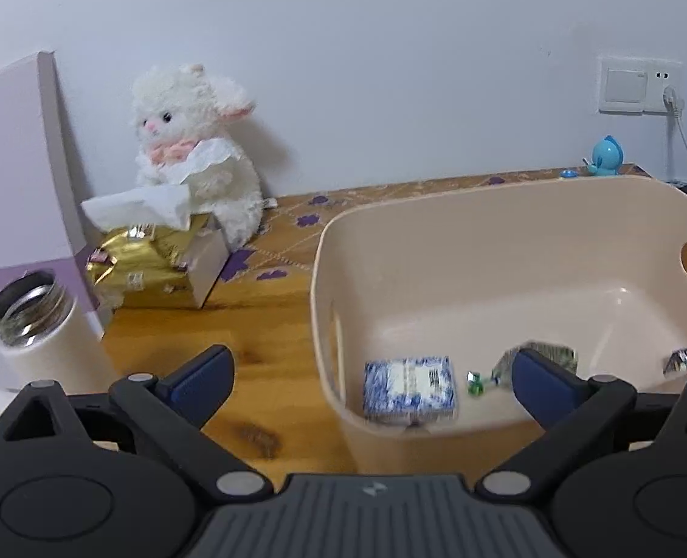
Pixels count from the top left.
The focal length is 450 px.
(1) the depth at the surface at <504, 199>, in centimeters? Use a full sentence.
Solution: From the lens, the surface at <504, 199> is about 33.2cm away.
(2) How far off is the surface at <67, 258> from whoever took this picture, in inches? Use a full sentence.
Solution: The surface at <67, 258> sits 22.3in from the camera.
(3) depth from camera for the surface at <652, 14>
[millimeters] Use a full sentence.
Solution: Looking through the camera, the surface at <652, 14> is about 468mm away.
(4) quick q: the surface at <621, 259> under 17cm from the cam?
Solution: no
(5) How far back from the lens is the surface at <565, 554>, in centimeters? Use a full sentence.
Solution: Looking through the camera, the surface at <565, 554> is about 4.5cm away.
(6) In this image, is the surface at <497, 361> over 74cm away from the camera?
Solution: no
